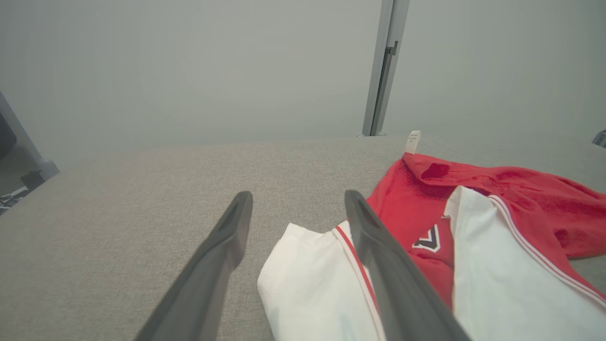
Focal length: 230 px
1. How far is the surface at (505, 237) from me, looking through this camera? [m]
About 0.186 m from the camera.
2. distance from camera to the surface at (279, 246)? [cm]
About 20.0 cm from the camera.
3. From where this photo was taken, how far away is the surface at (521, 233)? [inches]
It's about 7.4 in away.
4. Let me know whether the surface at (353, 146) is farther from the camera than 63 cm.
no
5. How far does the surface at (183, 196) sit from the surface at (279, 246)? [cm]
That's roughly 15.3 cm.
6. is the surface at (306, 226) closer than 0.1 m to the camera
no
